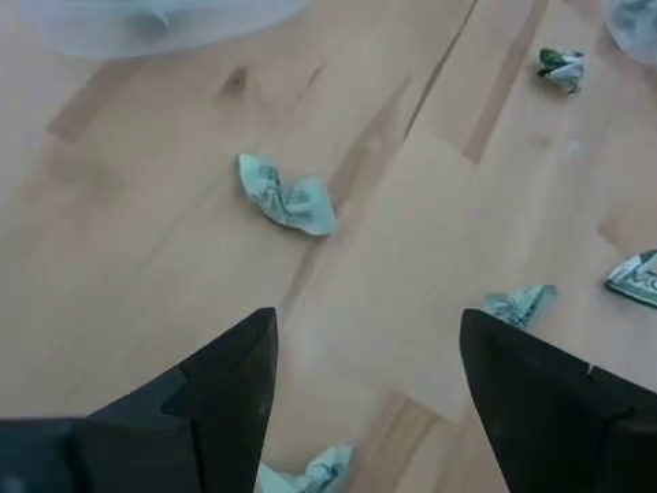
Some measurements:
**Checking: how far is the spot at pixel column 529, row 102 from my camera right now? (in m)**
0.272 metres.

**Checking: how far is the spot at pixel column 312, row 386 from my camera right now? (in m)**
0.201 metres.

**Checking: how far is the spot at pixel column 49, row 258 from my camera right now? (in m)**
0.179 metres.

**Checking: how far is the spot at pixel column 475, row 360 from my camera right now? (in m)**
0.096 metres.

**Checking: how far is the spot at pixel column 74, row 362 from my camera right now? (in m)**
0.175 metres.

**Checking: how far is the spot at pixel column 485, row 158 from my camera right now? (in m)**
0.253 metres.

